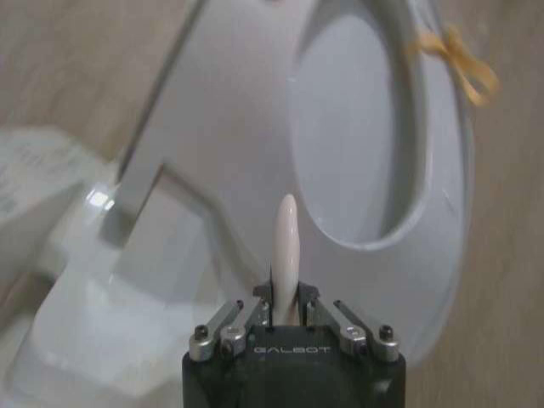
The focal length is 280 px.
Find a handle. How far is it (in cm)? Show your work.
Position in the image: (287, 242)
Edges: (272, 259), (299, 259)
Apparent size = 299 - 272 = 27 px
True size: about 1.9 cm
Distance = focal length * true size / apparent size = 280 * 1.9 / 27 = 19.7 cm
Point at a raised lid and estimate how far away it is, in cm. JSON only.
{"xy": [446, 195], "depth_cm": 35.8}
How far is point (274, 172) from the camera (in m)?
0.262
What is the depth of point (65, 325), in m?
0.196
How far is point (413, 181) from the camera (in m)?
0.348
